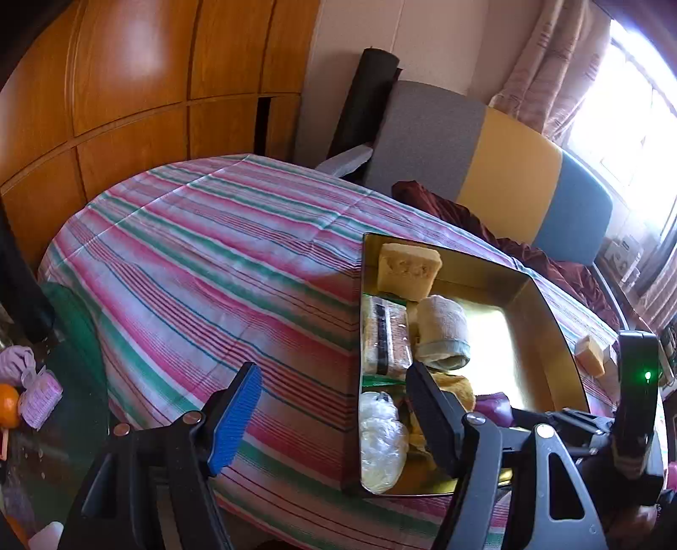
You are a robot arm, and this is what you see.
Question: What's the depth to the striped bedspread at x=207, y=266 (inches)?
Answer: 11.5 in

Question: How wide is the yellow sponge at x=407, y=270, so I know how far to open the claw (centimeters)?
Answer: 6.7 cm

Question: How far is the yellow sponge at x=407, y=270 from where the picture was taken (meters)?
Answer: 0.282 m

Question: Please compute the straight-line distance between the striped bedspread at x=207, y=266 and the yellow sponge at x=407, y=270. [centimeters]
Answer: 23.7 cm

